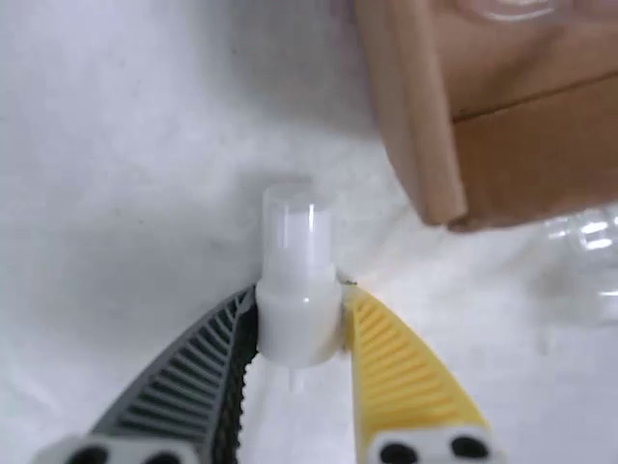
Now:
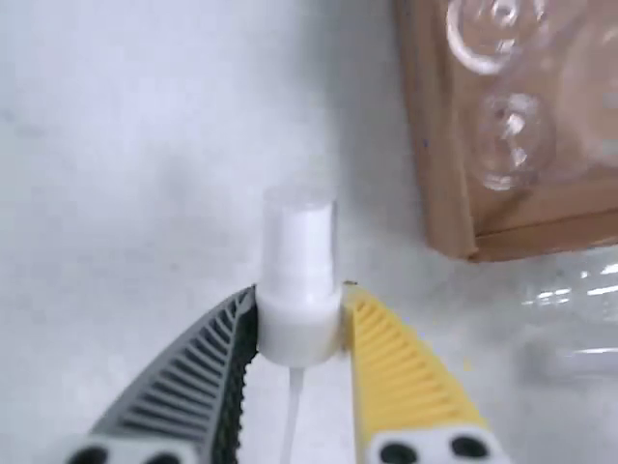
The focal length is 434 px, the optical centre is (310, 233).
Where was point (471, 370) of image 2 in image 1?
[460, 299]
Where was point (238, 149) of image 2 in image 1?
out of view
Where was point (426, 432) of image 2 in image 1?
on the gripper
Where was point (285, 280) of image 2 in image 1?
moved
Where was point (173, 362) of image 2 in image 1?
on the gripper
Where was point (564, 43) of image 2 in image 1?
out of view
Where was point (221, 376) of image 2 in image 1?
on the gripper
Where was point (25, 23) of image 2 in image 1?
out of view
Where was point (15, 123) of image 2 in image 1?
out of view
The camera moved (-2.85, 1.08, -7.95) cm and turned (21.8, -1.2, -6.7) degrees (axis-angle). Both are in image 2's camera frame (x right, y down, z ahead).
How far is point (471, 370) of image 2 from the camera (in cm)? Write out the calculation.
In image 1: (460, 299)
Lens distortion: small
Without the rotation = (460, 299) rotated by (-21.8, 1.2, 6.7) degrees = (474, 511)
Shift in y = 511 - 370 = 141 px
Pixels from centre = 511 - 233 = 278 px
Depth = (focal length * move down - pixels from centre * move ahead) / shift = (434 * 1.08 - 278 * (-7.95)) / 141 = (468.72 - (-2210.1)) / 141 = 2678.82 / 141 = 19.0 cm
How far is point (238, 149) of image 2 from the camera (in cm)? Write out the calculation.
In image 1: out of view, so can't triangulate
Depth by eye ~ 19.0 cm
